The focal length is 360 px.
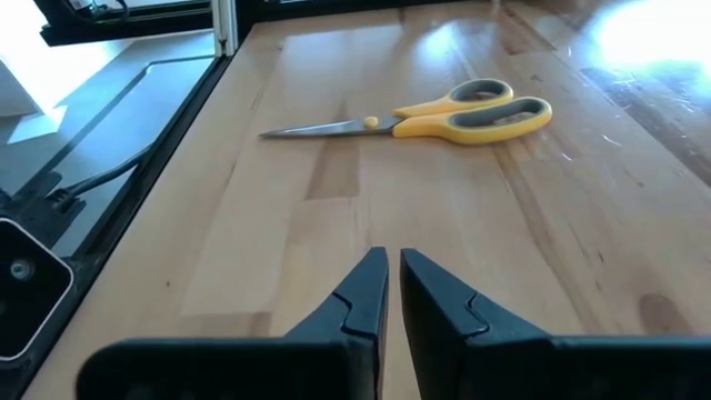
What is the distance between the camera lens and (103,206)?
213 mm

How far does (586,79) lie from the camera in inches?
10.87

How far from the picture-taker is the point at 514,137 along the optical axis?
0.735 ft

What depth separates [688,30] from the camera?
32.2cm

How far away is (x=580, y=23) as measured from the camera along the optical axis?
1.179ft

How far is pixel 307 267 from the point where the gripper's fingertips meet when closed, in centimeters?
7.2

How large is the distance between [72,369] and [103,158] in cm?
17.2

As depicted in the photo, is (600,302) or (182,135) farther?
(182,135)

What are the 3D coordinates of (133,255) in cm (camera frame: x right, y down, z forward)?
(-11.9, 2.8, 18.5)

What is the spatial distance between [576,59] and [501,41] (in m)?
0.072

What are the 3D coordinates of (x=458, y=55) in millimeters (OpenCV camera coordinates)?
(88, -135, 333)

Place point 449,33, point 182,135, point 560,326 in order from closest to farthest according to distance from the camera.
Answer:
point 560,326
point 182,135
point 449,33

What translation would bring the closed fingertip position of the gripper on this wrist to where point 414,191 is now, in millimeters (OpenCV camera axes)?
(18, -24, 92)

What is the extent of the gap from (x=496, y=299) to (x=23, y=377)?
0.189 metres

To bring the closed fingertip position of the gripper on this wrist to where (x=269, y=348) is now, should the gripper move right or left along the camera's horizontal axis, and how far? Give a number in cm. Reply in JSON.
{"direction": "left", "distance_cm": 1.9}

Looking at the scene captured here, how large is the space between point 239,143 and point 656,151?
0.858 feet

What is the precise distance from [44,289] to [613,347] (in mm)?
201

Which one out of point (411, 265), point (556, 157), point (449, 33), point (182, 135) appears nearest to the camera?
point (411, 265)

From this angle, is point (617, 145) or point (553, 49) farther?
point (553, 49)

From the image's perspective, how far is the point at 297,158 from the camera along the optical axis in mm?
235

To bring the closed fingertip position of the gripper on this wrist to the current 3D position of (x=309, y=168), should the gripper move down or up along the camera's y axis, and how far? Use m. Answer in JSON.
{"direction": "up", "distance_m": 0.039}

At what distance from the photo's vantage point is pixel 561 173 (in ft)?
0.658

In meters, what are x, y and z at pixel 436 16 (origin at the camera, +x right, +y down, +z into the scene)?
(0.084, -0.214, 0.415)

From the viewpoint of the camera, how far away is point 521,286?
0.497 ft

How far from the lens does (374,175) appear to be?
0.215 meters

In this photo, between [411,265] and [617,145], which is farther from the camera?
[617,145]

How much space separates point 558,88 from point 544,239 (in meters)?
0.157
